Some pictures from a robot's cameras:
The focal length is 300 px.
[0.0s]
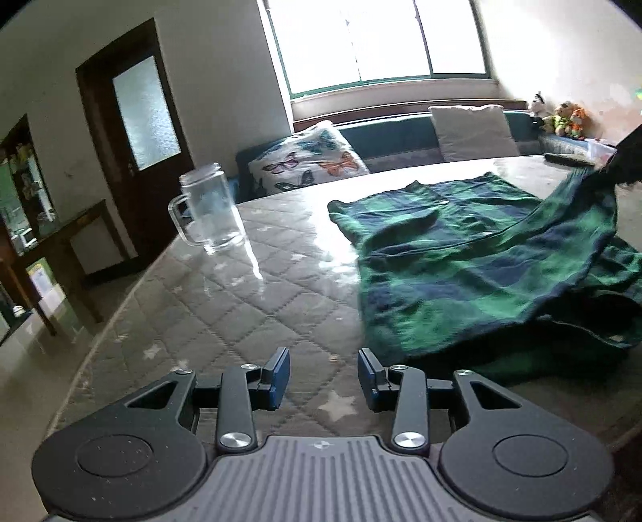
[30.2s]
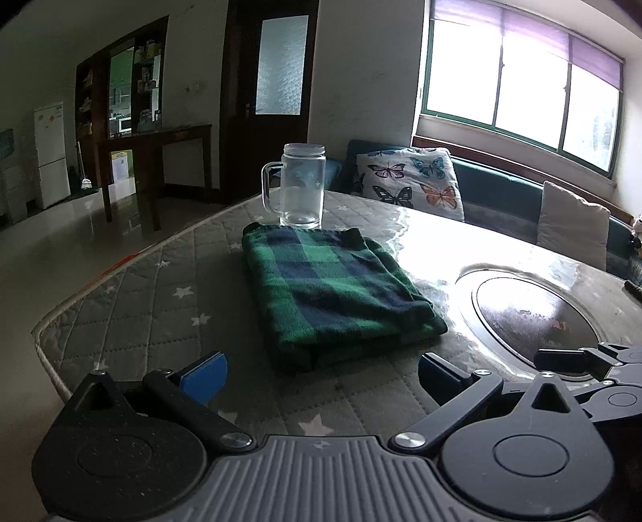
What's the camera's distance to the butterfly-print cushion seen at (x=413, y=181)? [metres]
1.63

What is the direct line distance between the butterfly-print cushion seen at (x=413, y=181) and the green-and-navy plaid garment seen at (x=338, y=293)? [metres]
1.57

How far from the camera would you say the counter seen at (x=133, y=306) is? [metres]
0.30

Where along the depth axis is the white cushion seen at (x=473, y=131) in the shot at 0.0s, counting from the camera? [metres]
1.68

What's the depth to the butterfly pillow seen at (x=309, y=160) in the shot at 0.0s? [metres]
1.68

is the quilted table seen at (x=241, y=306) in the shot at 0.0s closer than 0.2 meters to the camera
no

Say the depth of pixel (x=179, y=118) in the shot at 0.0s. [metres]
1.83

